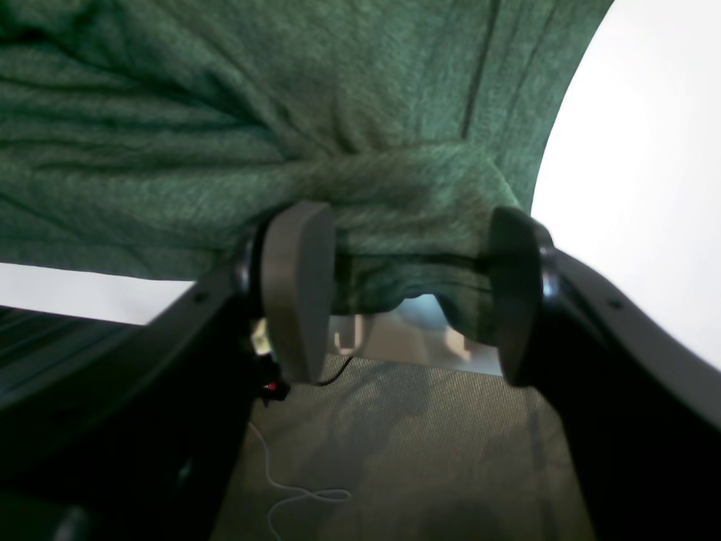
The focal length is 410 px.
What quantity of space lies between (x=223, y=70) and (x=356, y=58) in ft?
0.14

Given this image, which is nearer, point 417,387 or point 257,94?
point 257,94

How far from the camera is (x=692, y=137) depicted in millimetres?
141

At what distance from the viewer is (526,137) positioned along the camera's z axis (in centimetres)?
14.5

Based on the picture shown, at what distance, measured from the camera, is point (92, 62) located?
0.505 ft

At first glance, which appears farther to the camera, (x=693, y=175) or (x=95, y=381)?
(x=693, y=175)

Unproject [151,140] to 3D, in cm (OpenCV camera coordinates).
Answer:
(-7.5, -4.7, 15.9)

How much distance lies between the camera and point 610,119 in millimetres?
143

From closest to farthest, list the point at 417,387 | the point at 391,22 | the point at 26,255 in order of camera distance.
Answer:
1. the point at 391,22
2. the point at 26,255
3. the point at 417,387

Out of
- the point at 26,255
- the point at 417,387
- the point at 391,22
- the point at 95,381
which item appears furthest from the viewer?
the point at 417,387

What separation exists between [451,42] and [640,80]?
0.232 feet

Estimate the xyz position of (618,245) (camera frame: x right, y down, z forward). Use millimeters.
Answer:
(104, -10, 154)

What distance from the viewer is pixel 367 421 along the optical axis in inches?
40.23

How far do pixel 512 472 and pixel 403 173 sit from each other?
3.614 feet

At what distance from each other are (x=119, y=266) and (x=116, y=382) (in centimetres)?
12.9

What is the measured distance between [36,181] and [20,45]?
0.05 metres

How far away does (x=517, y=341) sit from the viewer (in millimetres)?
92

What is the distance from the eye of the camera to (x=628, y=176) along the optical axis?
147 millimetres

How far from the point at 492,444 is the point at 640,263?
0.98 meters

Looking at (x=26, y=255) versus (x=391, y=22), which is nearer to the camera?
(x=391, y=22)

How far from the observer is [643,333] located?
0.216 ft

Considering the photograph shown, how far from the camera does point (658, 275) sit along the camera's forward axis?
6.12 inches

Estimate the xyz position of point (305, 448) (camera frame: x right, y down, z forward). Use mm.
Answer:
(-134, 447, 1055)
